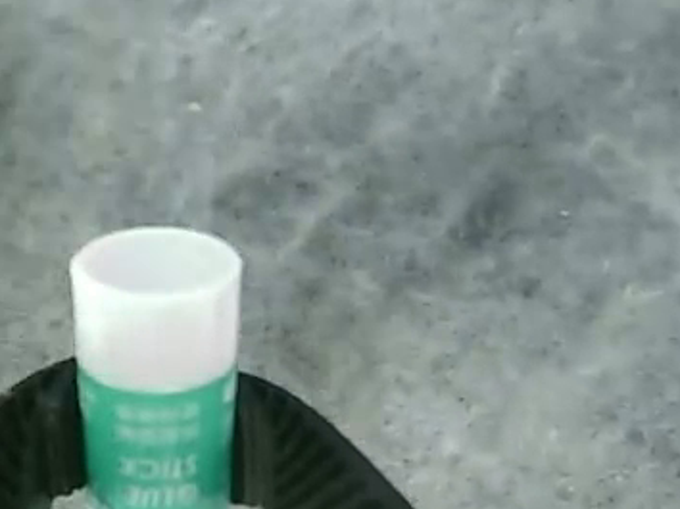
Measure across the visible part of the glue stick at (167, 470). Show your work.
Real span ≈ 2.0 cm
Opposite edges: (87, 470), (229, 470)
Span in pixels = 229 - 87 = 142 px
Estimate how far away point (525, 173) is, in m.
0.145
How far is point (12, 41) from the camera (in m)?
0.136
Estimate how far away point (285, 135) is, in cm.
14.2
